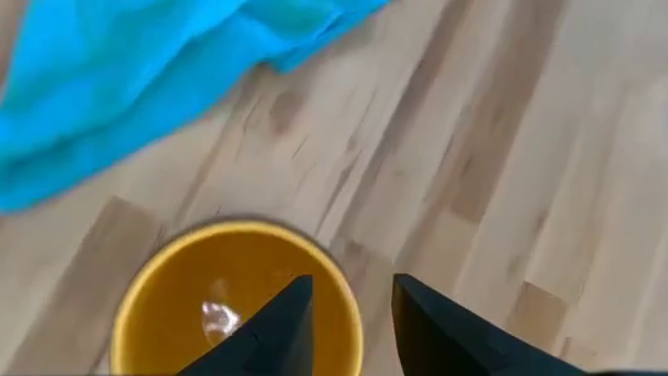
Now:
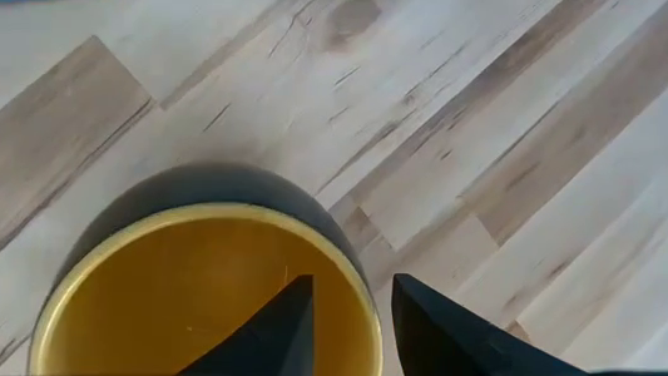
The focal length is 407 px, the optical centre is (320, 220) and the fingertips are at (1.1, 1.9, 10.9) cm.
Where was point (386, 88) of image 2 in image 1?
[331, 145]
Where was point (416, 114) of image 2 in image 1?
[363, 153]
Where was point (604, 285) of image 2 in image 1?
[589, 221]
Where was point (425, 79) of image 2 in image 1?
[358, 125]
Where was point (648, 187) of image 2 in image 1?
[580, 128]
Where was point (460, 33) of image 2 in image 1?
[369, 84]
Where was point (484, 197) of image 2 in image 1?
[446, 191]
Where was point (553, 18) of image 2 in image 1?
[432, 49]
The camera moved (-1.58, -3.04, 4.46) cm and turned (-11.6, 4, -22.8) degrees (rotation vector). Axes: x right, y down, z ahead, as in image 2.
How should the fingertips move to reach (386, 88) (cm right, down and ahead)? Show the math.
In image 1: (331, 145)
Lens distortion: small
Corrected for the turn = (331, 145) rotated by (11.6, -4, 22.8) degrees = (350, 63)
Shift in x = 350 − 386 = -36 px
Pixels from centre = 350 − 320 = 30 px
Depth = (focal length × move right − pixels from centre × move ahead) ÷ shift = (407 × (-1.58) − 30 × 4.46) ÷ (-36) = (-643.06 − 133.8) ÷ (-36) = -776.86 ÷ (-36) = 21.6 cm
Right of the camera = (x − centre x) × depth ÷ focal length = (386 − 320) × 21.6 ÷ 407 = 3.5 cm
Down from the camera = (y − centre y) × depth ÷ focal length = (88 − 220) × 21.6 ÷ 407 = -7.0 cm
Offset = (right, down, depth) − fingertips = (3.5, -7.0, 21.6) − (1.1, 1.9, 10.9) = (2.4, -8.9, 10.7) cm
Between the fingers? no
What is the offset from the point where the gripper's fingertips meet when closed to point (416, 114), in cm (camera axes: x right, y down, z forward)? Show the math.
In image 1: (363, 153)
Lens distortion: small
Corrected for the turn = (363, 153) rotated by (11.6, -4, 22.8) degrees = (377, 85)
Shift in x = 377 − 416 = -39 px
Pixels from centre = 377 − 320 = 57 px
Depth = (focal length × move right − pixels from centre × move ahead) ÷ shift = (407 × (-1.58) − 57 × 4.46) ÷ (-39) = (-643.06 − 254.22) ÷ (-39) = -897.28 ÷ (-39) = 23.0 cm
Right of the camera = (x − centre x) × depth ÷ focal length = (416 − 320) × 23.0 ÷ 407 = 5.4 cm
Down from the camera = (y − centre y) × depth ÷ focal length = (114 − 220) × 23.0 ÷ 407 = -6.0 cm
Offset = (right, down, depth) − fingertips = (5.4, -6.0, 23.0) − (1.1, 1.9, 10.9) = (4.3, -7.9, 12.1) cm
Between the fingers? no
